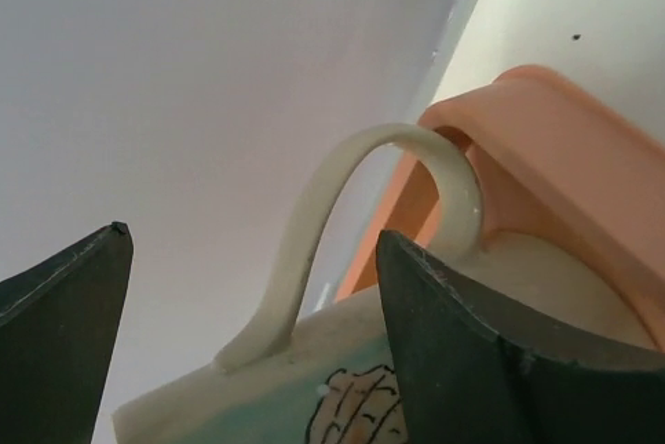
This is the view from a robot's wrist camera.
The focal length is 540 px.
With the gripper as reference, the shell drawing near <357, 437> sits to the right.
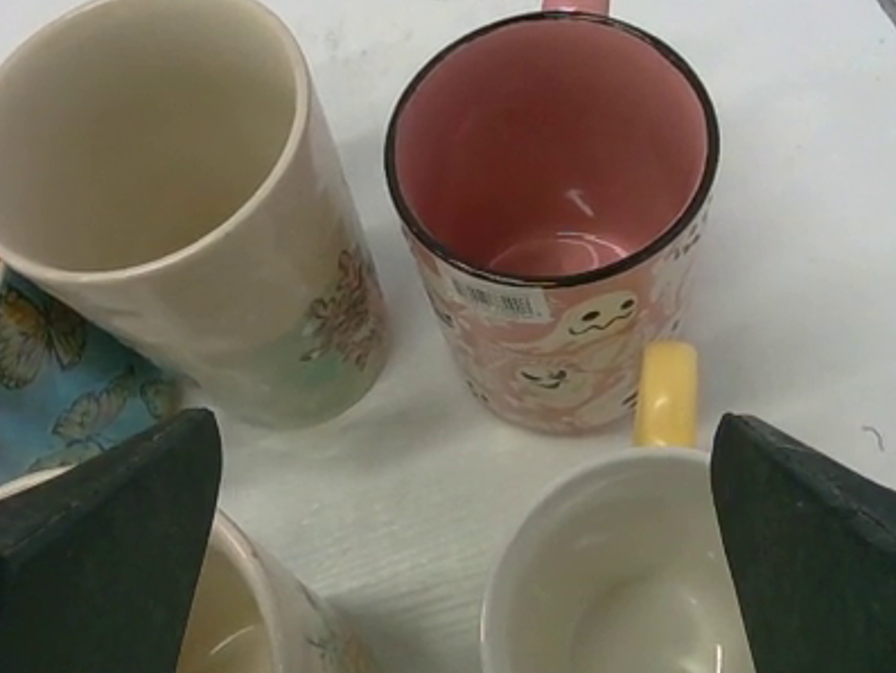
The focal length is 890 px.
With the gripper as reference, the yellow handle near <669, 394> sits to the right.
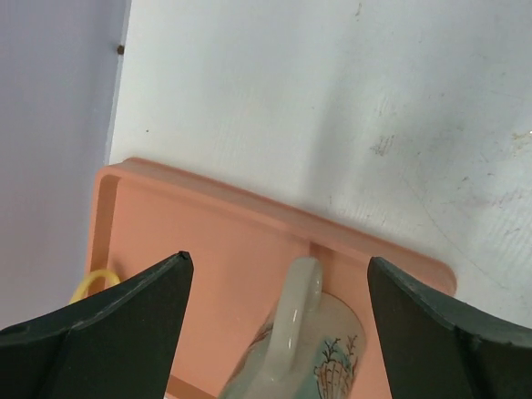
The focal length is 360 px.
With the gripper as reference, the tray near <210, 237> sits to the left.
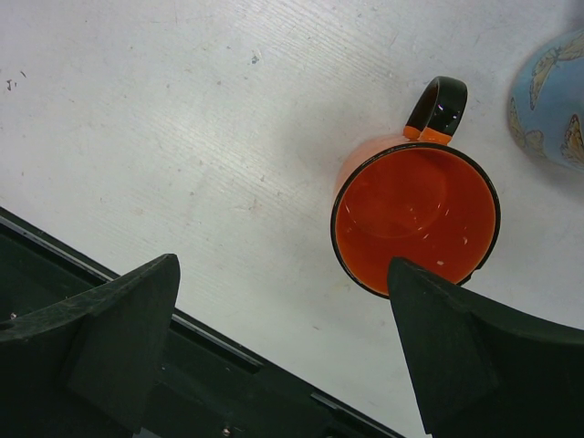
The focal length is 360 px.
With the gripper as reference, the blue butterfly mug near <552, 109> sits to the right.
